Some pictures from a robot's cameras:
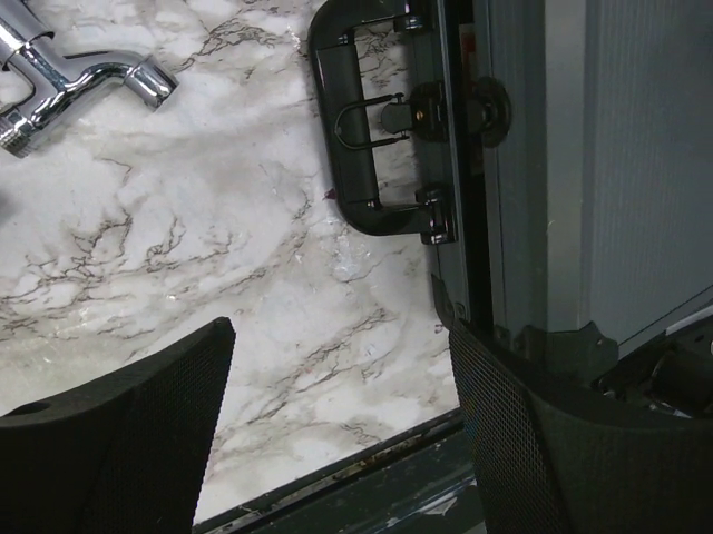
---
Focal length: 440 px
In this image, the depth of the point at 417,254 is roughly 0.32 m.
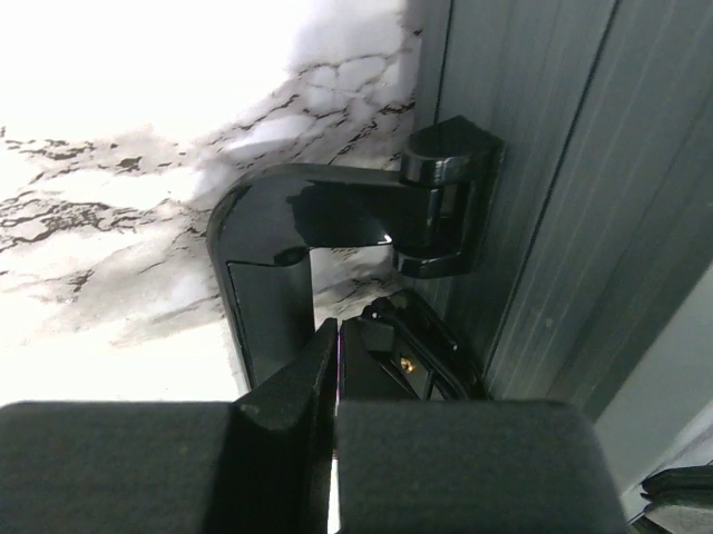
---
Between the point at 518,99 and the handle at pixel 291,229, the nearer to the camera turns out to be the point at 518,99.
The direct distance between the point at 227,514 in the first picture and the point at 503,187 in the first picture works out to 0.30 m.
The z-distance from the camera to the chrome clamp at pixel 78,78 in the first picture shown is 0.20 m.
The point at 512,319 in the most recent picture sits 0.11 m from the camera.
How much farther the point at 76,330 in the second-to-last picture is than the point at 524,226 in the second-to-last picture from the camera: 0.03 m.
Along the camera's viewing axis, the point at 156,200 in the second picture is 0.11 m out.
